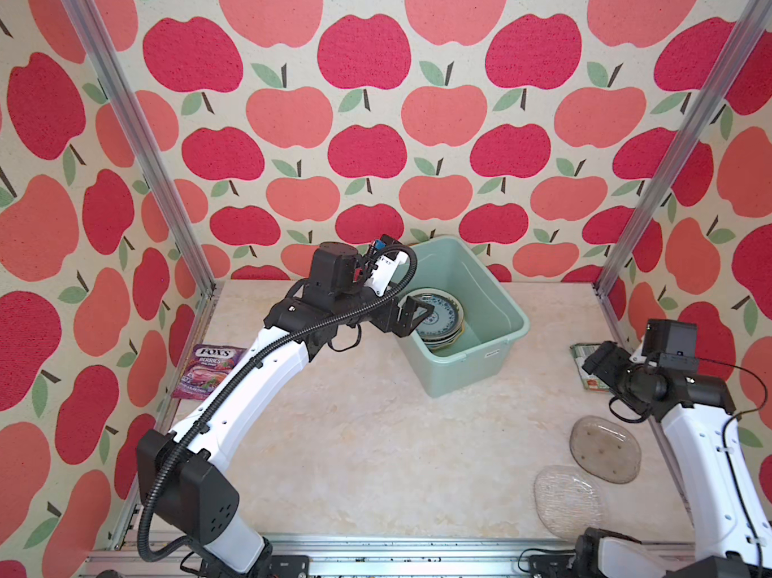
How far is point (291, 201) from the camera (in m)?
1.07
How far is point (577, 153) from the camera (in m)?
0.97
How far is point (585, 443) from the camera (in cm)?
91.9
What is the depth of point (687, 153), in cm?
92.4
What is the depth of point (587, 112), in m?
0.91
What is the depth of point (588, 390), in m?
1.00
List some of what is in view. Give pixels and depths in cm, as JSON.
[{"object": "clear textured glass plate", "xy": [548, 491], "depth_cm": 85.4}, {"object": "cream plate with bamboo", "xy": [454, 338], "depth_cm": 107.3}]
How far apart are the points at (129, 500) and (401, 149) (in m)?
0.99
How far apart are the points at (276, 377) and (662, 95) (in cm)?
97.4
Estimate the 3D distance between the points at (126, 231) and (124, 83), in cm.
29.2
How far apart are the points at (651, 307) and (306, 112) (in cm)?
94.0
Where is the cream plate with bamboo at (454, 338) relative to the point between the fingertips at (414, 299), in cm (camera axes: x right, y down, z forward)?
12.8, 8.4, 32.2
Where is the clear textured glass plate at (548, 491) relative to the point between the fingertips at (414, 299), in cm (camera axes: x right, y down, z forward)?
28.4, 39.0, 10.3
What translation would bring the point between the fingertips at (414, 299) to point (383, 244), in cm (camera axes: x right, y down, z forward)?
-5.6, -8.0, -10.8
